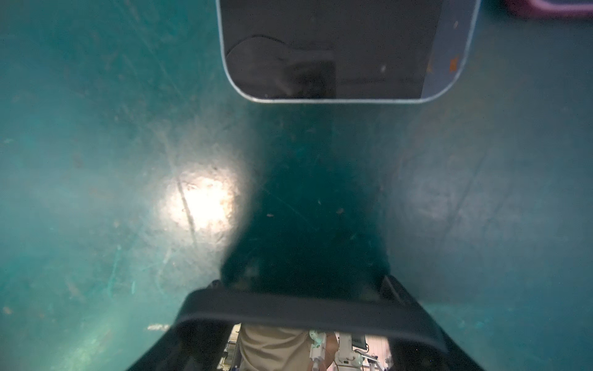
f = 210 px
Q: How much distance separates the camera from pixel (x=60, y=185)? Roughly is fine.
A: Somewhere near 8 centimetres.
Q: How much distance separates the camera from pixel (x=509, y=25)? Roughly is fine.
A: Somewhere near 6 centimetres.
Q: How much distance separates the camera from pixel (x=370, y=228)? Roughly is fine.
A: Somewhere near 9 centimetres.
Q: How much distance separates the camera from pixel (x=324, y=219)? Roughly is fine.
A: Somewhere near 8 centimetres.
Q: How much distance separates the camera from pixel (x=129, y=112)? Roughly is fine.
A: Somewhere near 7 centimetres.
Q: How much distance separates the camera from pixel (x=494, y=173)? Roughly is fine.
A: Somewhere near 8 centimetres.
